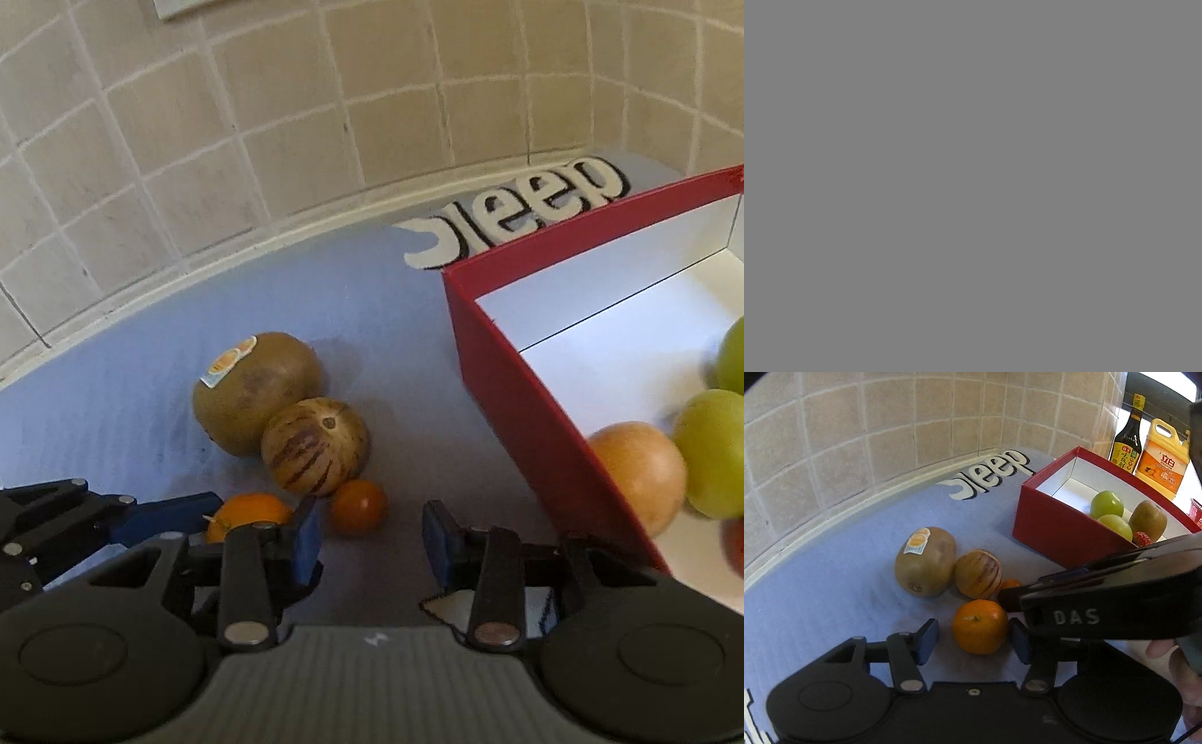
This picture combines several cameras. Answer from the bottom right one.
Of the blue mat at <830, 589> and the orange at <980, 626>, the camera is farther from the blue mat.
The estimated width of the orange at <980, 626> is 4 cm.
